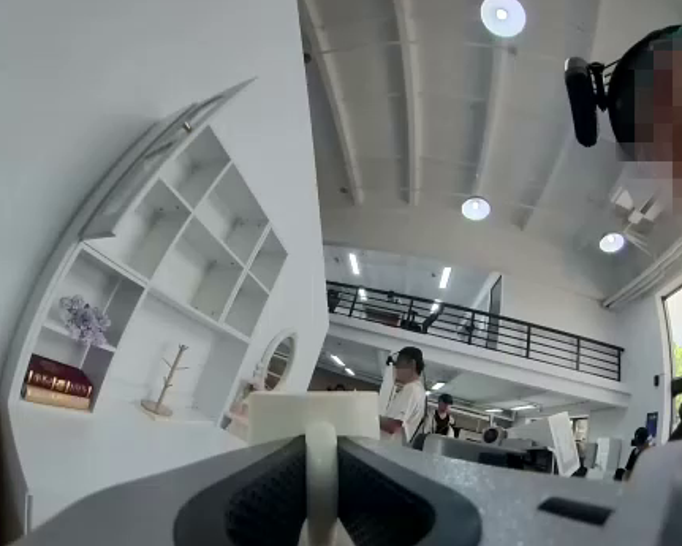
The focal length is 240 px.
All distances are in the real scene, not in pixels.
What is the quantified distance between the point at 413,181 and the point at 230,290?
511.6 centimetres

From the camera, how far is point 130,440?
47.3cm

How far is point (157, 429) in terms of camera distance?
2.123 feet

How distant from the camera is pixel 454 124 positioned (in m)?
4.018

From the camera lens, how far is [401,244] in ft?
18.784

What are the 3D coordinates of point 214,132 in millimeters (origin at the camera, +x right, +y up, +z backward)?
(-490, 596, -861)

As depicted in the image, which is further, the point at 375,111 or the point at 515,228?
the point at 515,228

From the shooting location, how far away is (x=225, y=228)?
1.282 metres

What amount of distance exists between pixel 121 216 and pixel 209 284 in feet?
2.746

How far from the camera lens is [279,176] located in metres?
1.719

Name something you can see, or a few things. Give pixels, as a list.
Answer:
- handle (318, 478)

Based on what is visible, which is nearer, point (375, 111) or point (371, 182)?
point (375, 111)

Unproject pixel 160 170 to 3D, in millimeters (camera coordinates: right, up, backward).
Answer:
(-381, 244, -436)

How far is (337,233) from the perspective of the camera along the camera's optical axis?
20.014 feet

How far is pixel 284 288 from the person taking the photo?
6.538 ft

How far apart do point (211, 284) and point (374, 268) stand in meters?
5.631

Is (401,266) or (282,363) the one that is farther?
(401,266)

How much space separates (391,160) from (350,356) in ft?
15.547
